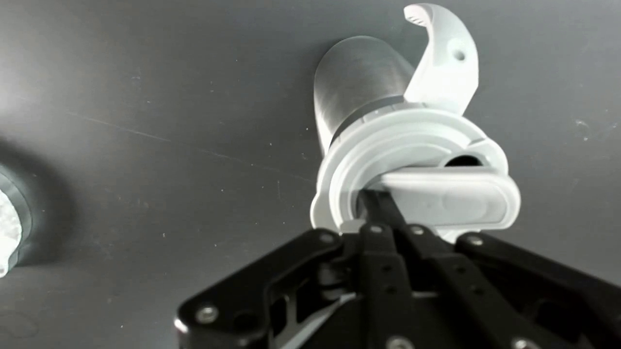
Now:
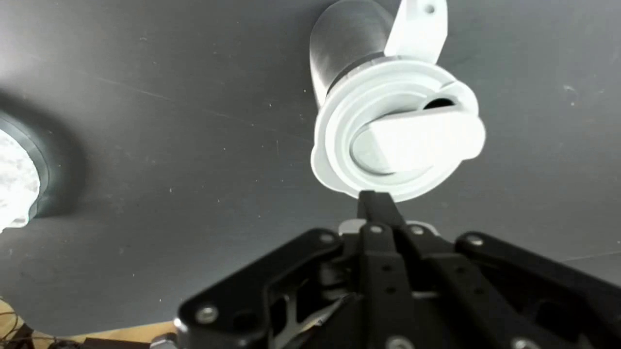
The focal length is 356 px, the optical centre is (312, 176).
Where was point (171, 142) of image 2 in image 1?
[164, 184]
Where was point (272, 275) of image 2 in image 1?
on the gripper
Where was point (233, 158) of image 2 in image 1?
[231, 200]
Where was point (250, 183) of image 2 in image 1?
[248, 226]
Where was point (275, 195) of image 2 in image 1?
[275, 238]
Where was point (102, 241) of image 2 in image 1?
[88, 289]
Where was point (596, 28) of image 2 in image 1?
[608, 62]
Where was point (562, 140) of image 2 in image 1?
[577, 175]
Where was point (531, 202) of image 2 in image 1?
[547, 240]
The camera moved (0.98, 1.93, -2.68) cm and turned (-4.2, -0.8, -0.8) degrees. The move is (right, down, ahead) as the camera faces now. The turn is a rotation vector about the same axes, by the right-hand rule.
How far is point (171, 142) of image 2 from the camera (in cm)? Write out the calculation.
Same point in image 1: (164, 184)
Lens distortion: small
Without the rotation = (164, 184) rotated by (4.2, 0.8, 0.8) degrees = (170, 156)
Disparity in y = 156 - 142 = 14 px
Pixels from centre = 156 - 176 = -20 px
Depth = (focal length × move down - pixels from centre × move ahead) / disparity = (356 × 1.93 - (-20) × (-2.68)) / 14 = (687.08 - 53.6) / 14 = 633.48 / 14 = 45.2 cm
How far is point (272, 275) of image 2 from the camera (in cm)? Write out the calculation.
Same point in image 1: it moves with the camera, so can't triangulate
Depth ≈ 10.0 cm
